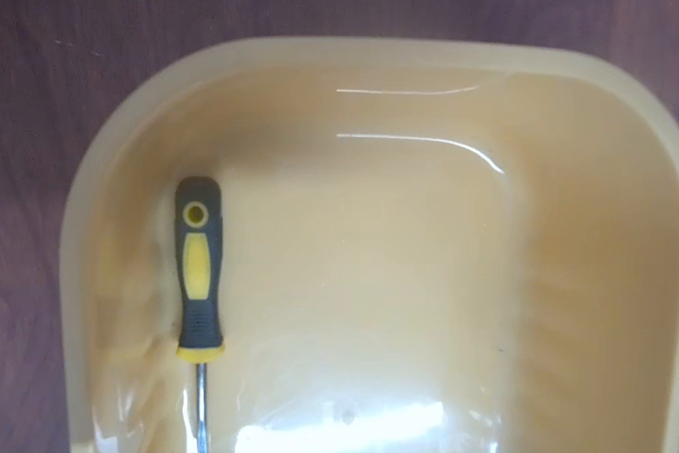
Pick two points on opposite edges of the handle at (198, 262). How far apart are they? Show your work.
Real size ≈ 6.3 cm
Edge pixels: (198, 177), (199, 363)
Size in the image = √((199 − 198)² + (363 − 177)²) = 186 px
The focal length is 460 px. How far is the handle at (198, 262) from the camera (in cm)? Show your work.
Depth = focal length × real size / size in the image = 460 × 6.3 / 186 = 15.6 cm
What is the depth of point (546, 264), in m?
0.174
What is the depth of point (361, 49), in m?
0.110
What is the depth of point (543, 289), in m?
0.176
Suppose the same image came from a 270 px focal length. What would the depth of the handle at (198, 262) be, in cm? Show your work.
Depth = focal length × real size / size in the image = 270 × 6.3 / 186 = 9.1 cm
